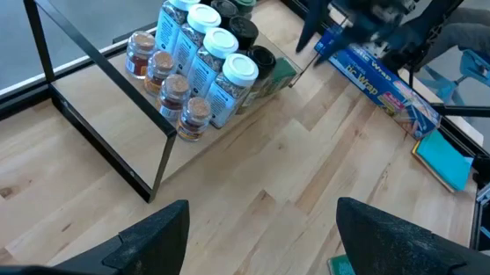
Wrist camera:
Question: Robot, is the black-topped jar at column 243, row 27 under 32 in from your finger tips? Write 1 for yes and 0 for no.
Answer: 1

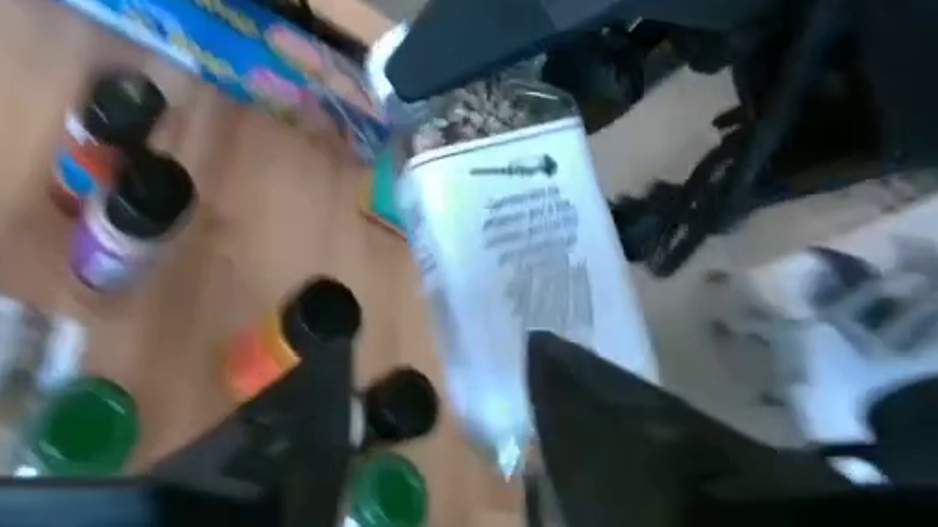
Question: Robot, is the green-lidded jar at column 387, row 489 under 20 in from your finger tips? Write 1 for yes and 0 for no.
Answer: 1

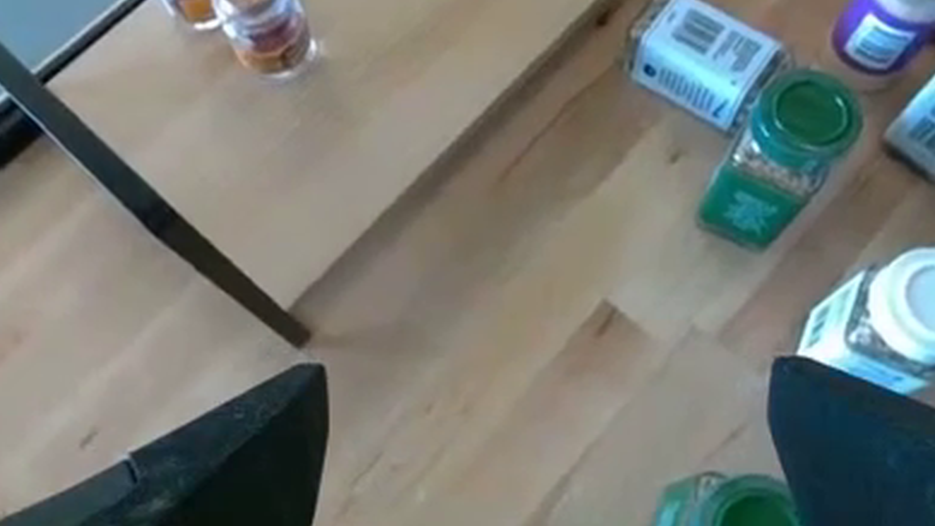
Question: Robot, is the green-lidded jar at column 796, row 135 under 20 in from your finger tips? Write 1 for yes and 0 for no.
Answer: 1

